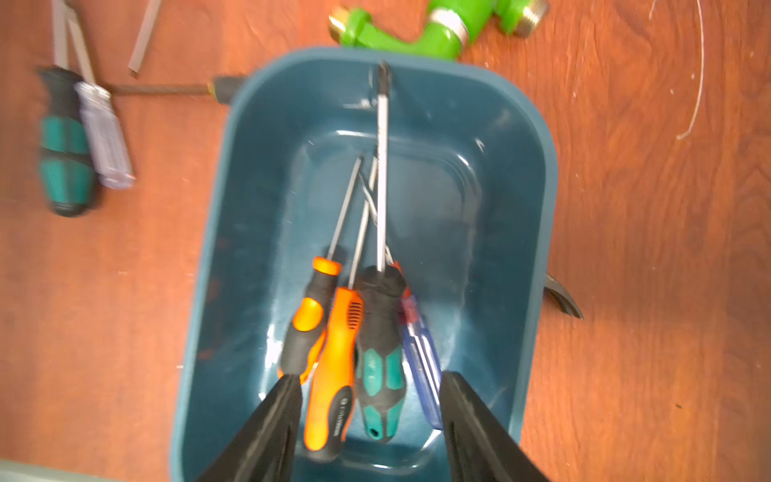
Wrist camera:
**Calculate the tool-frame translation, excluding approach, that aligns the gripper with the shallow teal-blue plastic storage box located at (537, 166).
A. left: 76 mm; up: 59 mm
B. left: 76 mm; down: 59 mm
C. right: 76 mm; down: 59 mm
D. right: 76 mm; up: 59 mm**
D

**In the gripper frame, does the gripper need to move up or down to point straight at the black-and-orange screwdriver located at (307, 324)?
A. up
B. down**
B

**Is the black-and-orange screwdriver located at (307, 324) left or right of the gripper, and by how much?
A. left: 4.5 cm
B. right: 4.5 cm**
A

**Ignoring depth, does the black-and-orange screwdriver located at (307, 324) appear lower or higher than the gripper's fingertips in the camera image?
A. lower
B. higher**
B

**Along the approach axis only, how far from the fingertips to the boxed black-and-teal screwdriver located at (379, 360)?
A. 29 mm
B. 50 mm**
B

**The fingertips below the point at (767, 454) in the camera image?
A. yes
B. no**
B

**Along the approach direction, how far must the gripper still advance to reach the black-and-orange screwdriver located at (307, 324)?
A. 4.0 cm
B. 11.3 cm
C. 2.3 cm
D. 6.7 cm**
D

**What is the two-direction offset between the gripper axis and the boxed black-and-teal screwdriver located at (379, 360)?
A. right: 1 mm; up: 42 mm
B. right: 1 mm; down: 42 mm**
B

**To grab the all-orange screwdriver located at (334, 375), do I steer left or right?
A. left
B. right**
A

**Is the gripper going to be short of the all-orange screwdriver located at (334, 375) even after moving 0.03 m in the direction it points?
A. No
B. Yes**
B

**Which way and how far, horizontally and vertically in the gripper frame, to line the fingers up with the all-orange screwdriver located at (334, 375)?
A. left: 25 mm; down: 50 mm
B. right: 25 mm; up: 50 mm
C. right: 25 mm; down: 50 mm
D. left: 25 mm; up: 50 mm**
A

